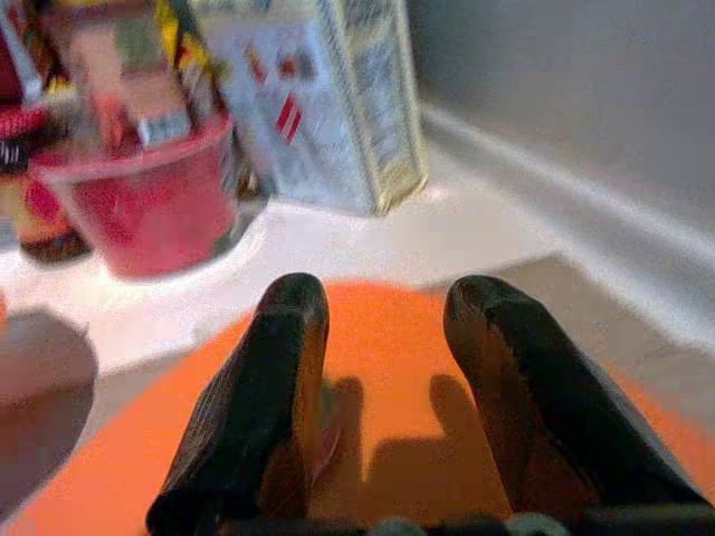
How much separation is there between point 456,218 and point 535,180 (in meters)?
0.058

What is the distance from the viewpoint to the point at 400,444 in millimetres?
156

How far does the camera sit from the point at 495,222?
30.7 cm

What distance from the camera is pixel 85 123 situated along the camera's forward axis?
1.106ft

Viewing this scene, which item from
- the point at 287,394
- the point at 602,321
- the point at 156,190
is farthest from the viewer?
the point at 156,190

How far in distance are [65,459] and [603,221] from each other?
0.279 m

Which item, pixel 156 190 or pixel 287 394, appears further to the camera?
pixel 156 190

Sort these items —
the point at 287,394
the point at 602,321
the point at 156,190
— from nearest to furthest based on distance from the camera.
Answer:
the point at 287,394
the point at 602,321
the point at 156,190

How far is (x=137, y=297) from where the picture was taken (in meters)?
0.286

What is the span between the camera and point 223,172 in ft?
0.995

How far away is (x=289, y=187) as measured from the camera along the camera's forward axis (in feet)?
1.215

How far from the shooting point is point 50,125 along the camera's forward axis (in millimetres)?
319

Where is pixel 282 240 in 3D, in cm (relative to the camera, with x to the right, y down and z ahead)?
(-5.5, -1.5, 33.0)

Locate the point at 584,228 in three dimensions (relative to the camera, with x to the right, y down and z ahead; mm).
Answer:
(130, -19, 258)

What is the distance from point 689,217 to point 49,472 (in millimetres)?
291

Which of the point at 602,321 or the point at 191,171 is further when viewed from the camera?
the point at 191,171

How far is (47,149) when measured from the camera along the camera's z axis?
31.3 cm

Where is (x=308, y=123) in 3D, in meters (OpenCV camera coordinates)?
(-0.034, -0.096, 0.315)

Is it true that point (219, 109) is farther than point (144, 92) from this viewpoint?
Yes

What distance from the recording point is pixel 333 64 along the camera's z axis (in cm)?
27.6

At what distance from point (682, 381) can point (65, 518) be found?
228 millimetres

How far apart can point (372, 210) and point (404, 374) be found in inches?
7.03

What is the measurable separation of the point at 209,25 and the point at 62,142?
0.439 feet
